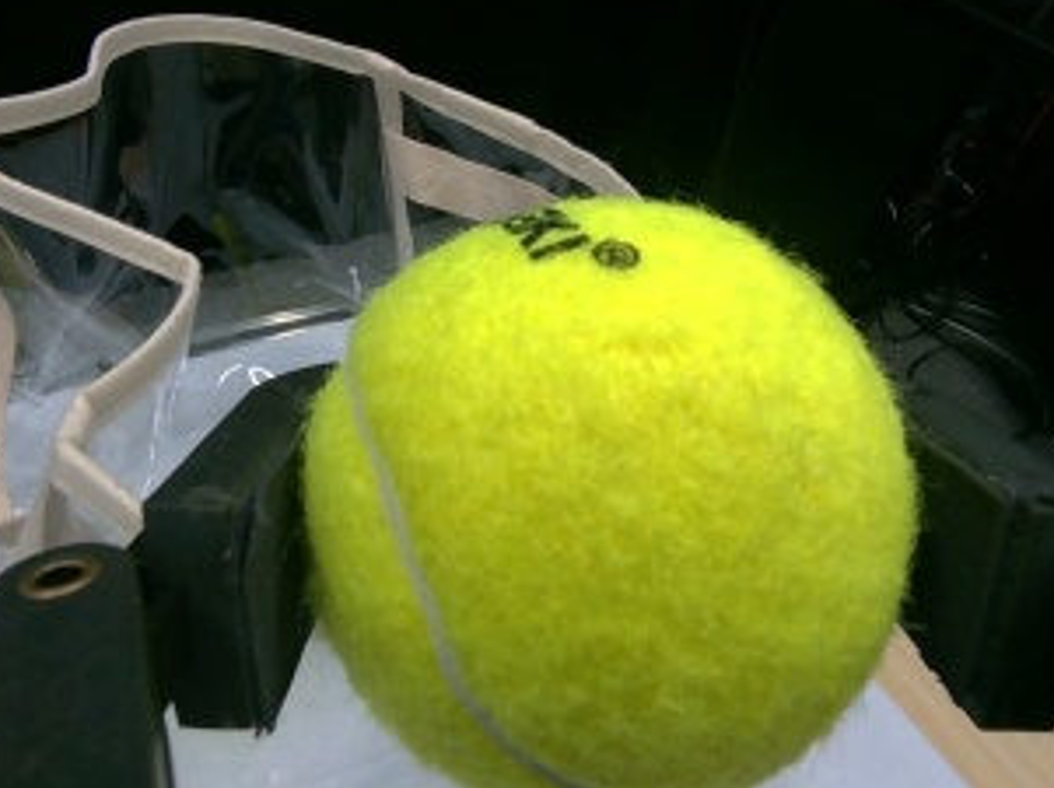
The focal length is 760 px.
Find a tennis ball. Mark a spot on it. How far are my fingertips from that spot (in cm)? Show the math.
Where the fingertips would meet: pixel (584, 414), depth: about 11.2 cm
Tennis ball: pixel (611, 485), depth: about 6.1 cm
Forward = object depth - fingertip depth = 6.1 - 11.2 = -5.1 cm
Right of the fingertips: about -0.2 cm
Down from the fingertips: about 0.3 cm
Straight-line distance = sqrt(forward^2 + right^2 + down^2) = sqrt((-5.1)^2 + (-0.2)^2 + 0.3^2) = 5.1 cm
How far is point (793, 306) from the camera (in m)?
0.070
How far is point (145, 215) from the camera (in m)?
0.349
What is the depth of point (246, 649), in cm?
6.9
